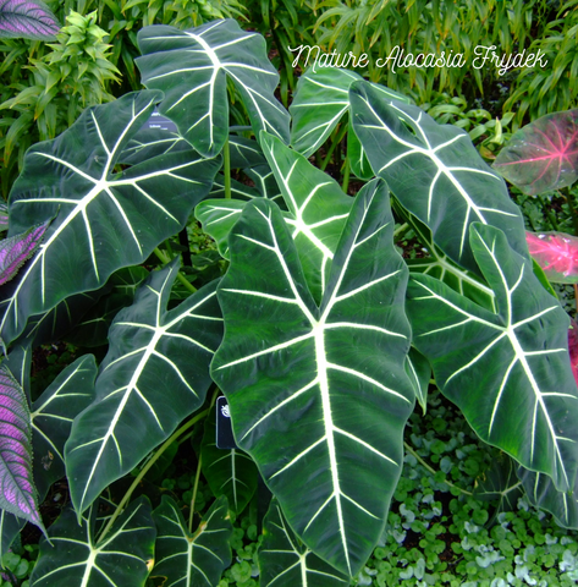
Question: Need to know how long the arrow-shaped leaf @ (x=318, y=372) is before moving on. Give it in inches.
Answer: 15.1 in

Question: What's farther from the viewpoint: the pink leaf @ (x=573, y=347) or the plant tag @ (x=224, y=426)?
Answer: the pink leaf

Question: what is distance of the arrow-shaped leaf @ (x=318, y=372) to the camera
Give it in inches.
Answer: 32.1 in

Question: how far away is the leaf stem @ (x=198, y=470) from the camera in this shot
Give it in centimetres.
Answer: 113.8 cm

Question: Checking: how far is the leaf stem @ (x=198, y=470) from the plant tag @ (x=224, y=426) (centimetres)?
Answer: 22.0 cm

